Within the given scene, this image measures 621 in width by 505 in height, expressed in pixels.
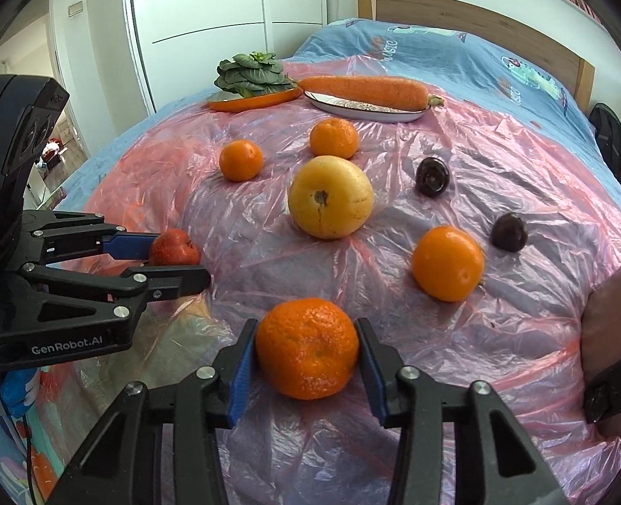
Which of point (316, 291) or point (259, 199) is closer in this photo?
point (316, 291)

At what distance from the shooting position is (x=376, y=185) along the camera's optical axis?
7.03 inches

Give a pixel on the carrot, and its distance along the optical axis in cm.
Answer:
(365, 91), 28.7 cm

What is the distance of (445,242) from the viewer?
0.114 m

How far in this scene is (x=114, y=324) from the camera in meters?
0.070

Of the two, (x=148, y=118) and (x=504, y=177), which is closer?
(x=504, y=177)

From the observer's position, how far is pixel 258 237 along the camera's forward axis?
15.3 cm

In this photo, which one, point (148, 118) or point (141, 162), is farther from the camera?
point (148, 118)

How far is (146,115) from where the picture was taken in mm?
697

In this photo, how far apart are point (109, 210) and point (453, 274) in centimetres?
26.3

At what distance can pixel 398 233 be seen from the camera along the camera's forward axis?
0.493ft

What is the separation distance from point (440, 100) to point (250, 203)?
1.037 feet

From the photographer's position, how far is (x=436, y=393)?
6.3 centimetres

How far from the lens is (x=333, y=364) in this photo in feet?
0.293

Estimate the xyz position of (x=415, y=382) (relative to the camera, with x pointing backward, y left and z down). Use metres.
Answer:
(-0.069, -0.034, 0.042)

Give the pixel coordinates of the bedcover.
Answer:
(478, 62)

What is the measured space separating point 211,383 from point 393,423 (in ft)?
0.197

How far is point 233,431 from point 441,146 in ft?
0.893

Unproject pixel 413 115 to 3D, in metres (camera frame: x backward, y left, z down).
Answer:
(-0.271, -0.134, -0.178)
